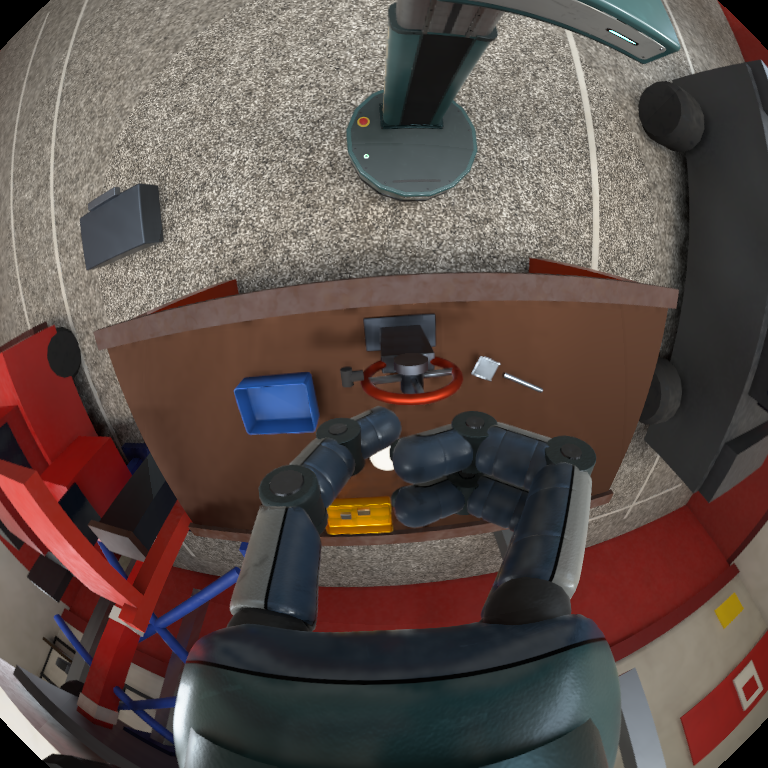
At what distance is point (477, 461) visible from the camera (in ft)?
0.261

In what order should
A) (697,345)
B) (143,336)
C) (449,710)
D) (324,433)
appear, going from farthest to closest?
(697,345) → (143,336) → (324,433) → (449,710)

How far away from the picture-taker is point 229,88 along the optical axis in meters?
0.892

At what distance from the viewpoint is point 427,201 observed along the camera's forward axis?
4.103 feet

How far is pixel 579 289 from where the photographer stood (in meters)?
0.601

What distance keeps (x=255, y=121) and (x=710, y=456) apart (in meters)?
3.149

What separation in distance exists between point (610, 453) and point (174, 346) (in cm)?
141.3

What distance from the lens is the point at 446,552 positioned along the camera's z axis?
97.12 inches

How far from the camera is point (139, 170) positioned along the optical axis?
1029 mm

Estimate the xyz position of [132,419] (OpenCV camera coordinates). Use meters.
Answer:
(-1.896, 0.268, 1.757)

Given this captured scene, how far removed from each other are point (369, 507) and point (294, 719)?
3.143 ft

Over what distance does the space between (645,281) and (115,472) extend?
365.3 centimetres

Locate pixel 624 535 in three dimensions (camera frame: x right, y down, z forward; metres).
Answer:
(3.040, 1.915, 2.695)

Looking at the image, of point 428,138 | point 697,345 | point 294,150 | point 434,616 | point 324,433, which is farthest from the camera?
point 434,616

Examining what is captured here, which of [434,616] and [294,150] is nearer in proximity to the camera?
[294,150]

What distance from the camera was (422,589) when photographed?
2.676 meters

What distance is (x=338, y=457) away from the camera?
0.091m

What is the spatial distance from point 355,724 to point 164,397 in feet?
3.103

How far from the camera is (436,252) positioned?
1364 mm

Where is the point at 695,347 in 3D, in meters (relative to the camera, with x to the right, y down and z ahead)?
(1.958, -0.229, 1.202)

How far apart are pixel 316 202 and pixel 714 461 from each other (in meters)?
2.734

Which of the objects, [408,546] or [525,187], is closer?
[525,187]

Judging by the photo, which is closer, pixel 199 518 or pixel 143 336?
pixel 143 336
